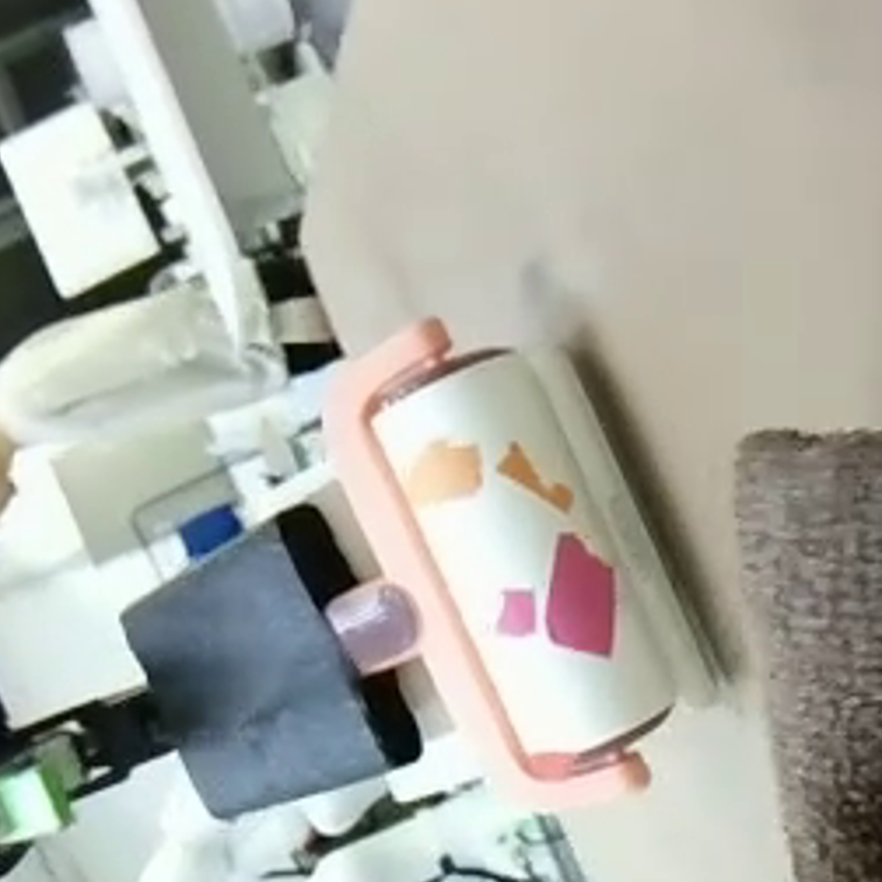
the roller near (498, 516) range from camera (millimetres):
313
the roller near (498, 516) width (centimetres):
6.5
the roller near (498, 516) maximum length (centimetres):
13.4
